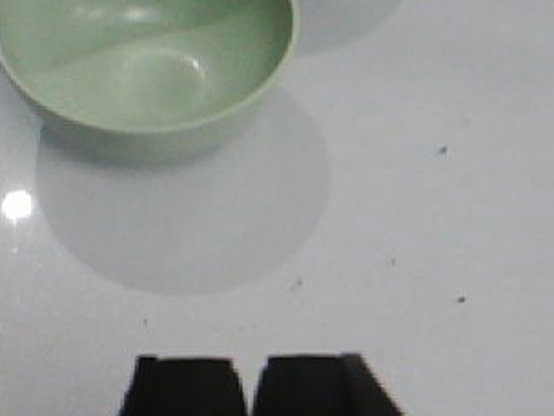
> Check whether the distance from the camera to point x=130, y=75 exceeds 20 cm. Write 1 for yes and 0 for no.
1
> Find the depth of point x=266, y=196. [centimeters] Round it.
42
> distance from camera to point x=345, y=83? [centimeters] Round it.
46
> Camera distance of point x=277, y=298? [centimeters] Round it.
39
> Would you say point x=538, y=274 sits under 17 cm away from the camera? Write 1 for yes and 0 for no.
0
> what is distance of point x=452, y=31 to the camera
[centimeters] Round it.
49
